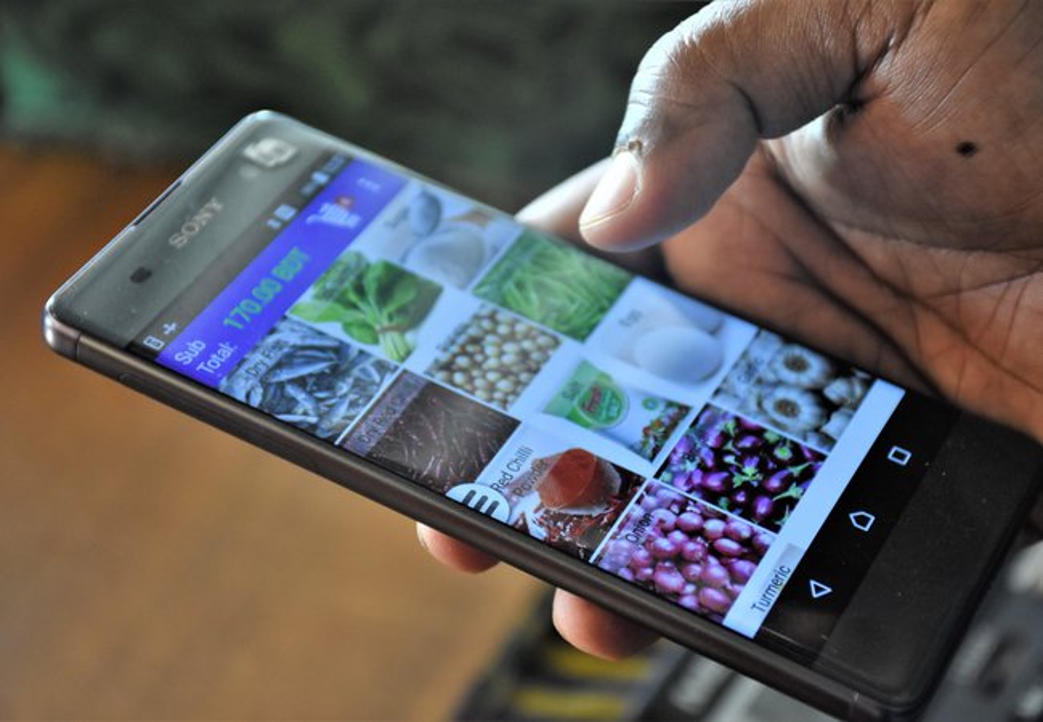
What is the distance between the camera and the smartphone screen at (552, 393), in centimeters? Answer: Maybe 31.0 centimeters.
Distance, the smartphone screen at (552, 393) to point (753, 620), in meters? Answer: Roughly 0.046 meters in a straight line.
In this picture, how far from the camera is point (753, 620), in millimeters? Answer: About 287 millimeters from the camera.
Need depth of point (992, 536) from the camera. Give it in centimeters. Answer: It's about 29.3 centimeters away.
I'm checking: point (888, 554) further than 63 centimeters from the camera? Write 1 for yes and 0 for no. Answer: 0
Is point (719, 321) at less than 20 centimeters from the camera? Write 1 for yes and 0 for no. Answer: 0
